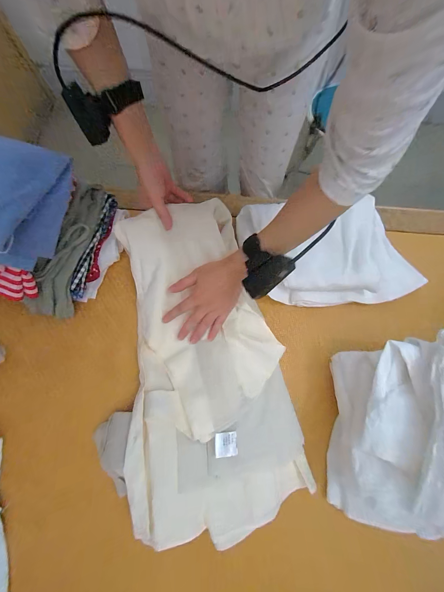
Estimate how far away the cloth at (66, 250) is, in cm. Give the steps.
Edges: (83, 183), (46, 315)
Actual size ~ 25.2 cm
Size in pixels = sqrt((83 - 46)**2 + (315 - 183)**2) = 137 px
Focal length ~ 240 px
Depth = focal length * actual size / size in pixels = 240 * 25.2 / 137 = 44.1 cm
